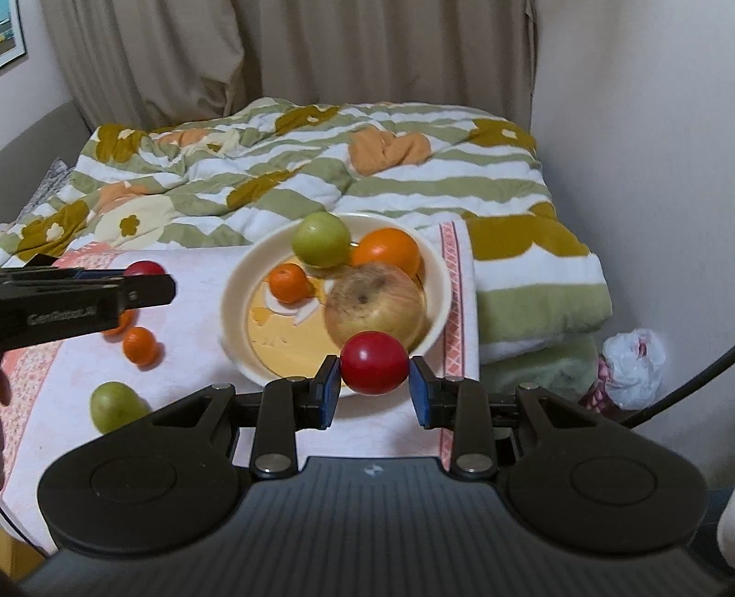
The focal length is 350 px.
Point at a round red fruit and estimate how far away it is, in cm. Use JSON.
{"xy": [374, 363], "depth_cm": 13.4}
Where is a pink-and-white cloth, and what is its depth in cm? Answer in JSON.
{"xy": [193, 367], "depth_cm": 27.5}
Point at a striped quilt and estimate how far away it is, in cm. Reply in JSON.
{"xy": [321, 175], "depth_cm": 75.1}
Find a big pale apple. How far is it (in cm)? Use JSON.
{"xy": [374, 307], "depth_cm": 22.4}
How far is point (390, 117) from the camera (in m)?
1.051
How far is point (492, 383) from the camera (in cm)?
48.4
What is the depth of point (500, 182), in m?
0.723
